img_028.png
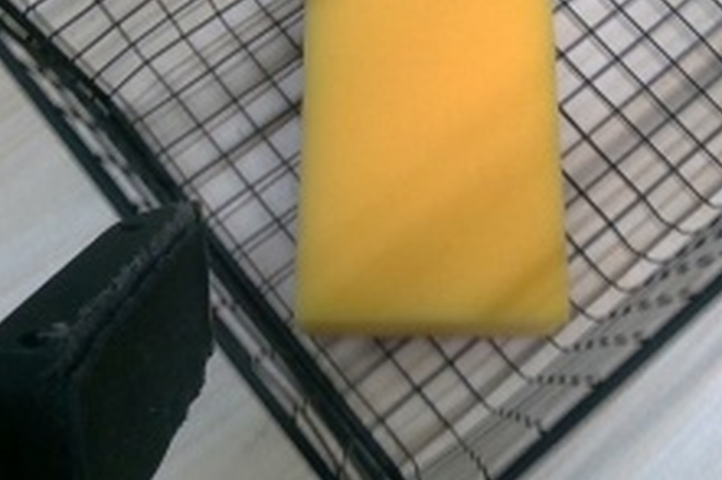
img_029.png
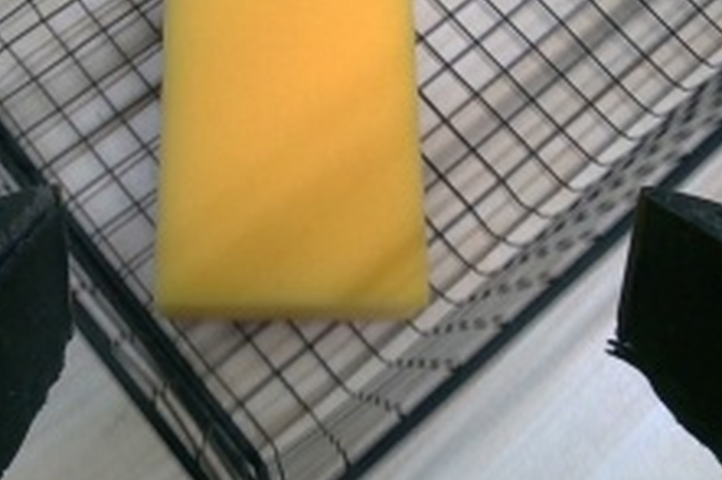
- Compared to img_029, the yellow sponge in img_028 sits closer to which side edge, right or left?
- right
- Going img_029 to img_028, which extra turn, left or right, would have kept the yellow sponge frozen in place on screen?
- right
